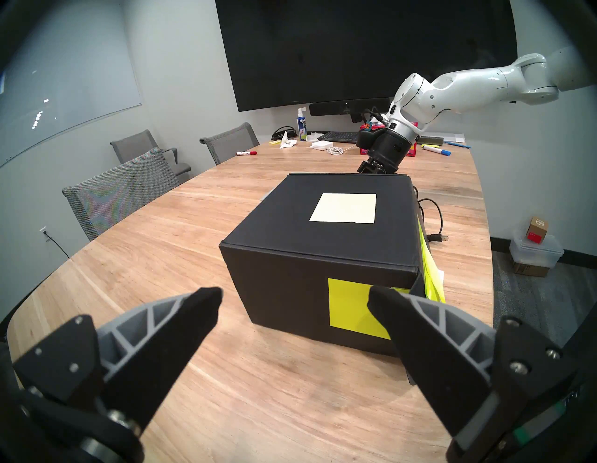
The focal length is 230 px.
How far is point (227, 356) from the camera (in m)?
0.299
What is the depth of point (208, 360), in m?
0.296
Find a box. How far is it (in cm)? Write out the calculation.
Pixel: (323, 233)
Opposite edges: (225, 262), (422, 265)
Size in pixels = sqrt((422 - 225)^2 + (265 - 262)^2) = 197 px
Actual size ≈ 20.8 cm
Distance from the camera = focal length * actual size / size in pixels = 230 * 20.8 / 197 = 24.3 cm
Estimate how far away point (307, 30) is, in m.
1.095
